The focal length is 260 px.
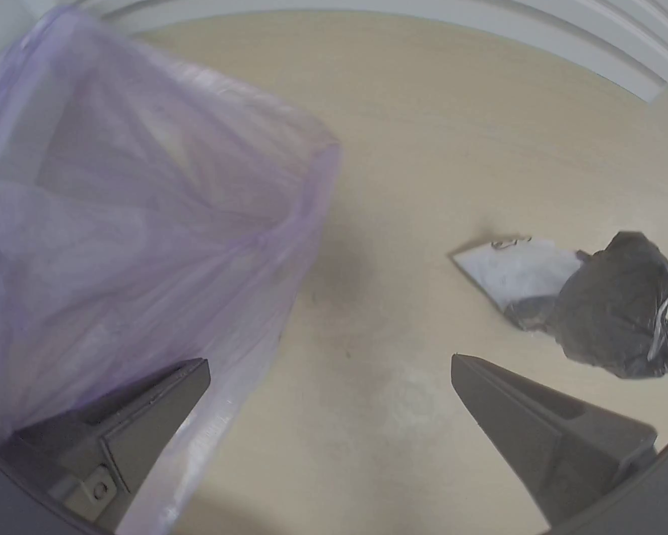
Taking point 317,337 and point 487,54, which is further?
point 487,54

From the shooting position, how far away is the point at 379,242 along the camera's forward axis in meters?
0.273

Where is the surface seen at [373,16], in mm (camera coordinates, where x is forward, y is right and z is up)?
(347, 78, 455)

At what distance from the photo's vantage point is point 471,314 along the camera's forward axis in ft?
0.828

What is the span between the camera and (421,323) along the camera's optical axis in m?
0.255

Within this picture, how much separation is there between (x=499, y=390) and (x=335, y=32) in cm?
51.9

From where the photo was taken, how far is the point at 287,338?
0.860 ft

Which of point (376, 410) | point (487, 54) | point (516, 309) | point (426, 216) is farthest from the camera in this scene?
point (487, 54)

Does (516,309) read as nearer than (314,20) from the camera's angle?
Yes

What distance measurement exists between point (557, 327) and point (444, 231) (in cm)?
14.5

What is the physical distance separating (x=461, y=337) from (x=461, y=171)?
0.188 metres

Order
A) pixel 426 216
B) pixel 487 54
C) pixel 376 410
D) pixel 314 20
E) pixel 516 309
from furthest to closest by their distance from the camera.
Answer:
pixel 314 20, pixel 487 54, pixel 426 216, pixel 376 410, pixel 516 309

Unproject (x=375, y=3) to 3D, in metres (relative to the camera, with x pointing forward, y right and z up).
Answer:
(0.330, 0.082, 0.474)

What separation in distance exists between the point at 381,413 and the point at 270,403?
0.362ft

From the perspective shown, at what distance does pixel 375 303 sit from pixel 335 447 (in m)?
0.150

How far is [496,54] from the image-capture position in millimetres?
316

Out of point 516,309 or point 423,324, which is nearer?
point 516,309

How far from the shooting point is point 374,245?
27.3 centimetres

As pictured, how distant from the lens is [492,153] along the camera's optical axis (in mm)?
283

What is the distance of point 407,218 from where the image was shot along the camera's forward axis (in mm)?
275

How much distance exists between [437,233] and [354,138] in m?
0.152

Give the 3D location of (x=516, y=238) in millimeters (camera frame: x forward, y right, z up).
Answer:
(262, 208, 28)

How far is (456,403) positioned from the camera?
23.7 cm
